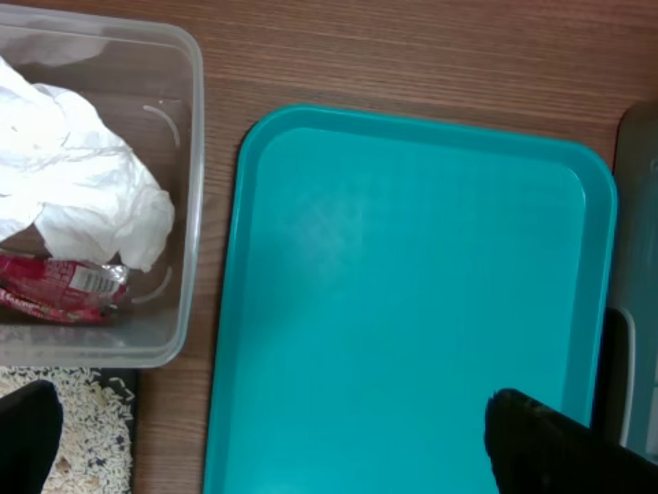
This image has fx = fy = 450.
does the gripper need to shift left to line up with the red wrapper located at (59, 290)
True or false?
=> True
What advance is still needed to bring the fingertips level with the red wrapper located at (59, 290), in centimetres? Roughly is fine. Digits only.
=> 19
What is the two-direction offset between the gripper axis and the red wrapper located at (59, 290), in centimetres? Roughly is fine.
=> 15 left, then 9 down
